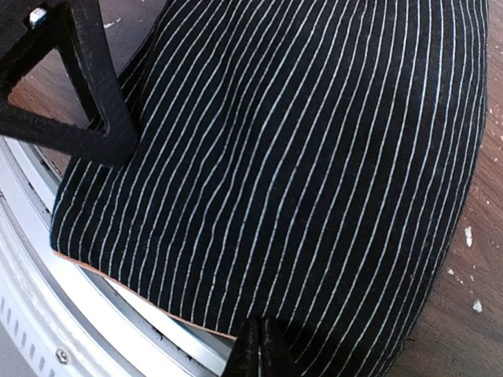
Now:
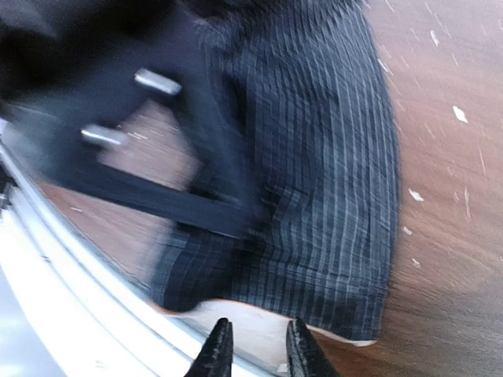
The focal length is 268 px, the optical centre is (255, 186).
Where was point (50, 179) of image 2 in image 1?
moved
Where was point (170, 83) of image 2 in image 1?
moved
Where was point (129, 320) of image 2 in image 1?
[113, 307]
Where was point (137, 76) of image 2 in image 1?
moved
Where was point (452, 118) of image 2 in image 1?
out of view
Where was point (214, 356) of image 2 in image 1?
on the gripper
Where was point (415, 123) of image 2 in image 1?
out of view
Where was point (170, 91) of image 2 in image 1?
moved
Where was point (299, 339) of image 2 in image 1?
on the gripper
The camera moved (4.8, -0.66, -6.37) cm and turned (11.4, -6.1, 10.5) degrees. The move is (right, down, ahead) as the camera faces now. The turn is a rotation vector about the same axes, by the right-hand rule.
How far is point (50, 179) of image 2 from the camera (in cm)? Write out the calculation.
In image 1: it moved, so can't triangulate
Estimated depth ≈ 5.3 cm
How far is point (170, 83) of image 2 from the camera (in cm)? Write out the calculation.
In image 1: it moved, so can't triangulate
Estimated depth ≈ 6.9 cm
